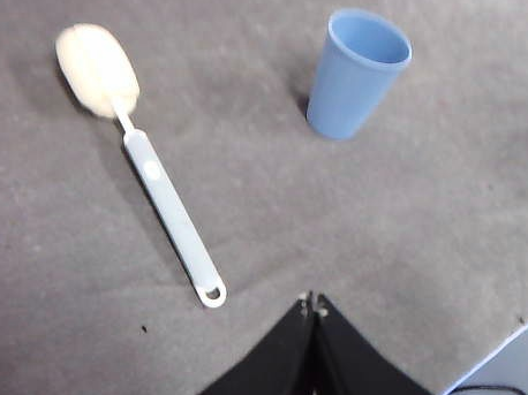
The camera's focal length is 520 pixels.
Relative to where the jaws point in the wrist view, the cup at [359, 84] is 1.2 cm up.
To reach the cup at [359, 84], the hand has to go right.
I need to move sideways to line up with the handle at [210, 289], and the move is 7.5 cm left.
